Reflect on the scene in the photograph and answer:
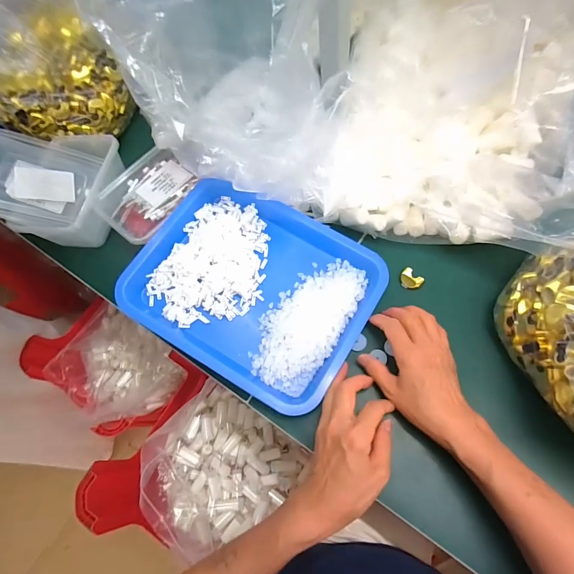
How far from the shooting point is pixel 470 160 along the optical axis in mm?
436

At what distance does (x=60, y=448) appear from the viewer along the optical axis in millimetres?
736

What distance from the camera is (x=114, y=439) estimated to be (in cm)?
106.7

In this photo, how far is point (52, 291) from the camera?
52.46 inches

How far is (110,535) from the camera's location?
1121 millimetres

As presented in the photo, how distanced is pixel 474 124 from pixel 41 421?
0.903 metres

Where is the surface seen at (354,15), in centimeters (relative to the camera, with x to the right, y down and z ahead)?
(10.9, -42.5, 56.8)

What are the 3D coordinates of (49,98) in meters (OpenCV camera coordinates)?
(-0.361, -0.285, 0.558)

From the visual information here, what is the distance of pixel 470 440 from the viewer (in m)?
0.310

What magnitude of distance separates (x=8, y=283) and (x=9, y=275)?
0.051 meters

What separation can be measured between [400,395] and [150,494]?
0.475 metres

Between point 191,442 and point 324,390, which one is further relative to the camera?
point 191,442

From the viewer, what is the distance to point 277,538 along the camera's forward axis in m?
0.303

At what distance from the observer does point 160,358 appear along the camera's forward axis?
0.824 m

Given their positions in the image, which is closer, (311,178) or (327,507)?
(327,507)

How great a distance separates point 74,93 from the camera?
0.577m

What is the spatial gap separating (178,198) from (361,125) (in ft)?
0.866

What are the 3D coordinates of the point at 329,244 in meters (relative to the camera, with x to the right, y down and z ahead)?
(0.058, -0.055, 0.464)

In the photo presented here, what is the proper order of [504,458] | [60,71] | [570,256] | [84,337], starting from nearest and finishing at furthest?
[504,458] → [570,256] → [60,71] → [84,337]

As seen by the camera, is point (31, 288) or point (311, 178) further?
point (31, 288)

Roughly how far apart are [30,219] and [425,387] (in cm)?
56.0

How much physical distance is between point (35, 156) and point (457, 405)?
64.6 centimetres

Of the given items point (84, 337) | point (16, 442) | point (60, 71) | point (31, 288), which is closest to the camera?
point (60, 71)
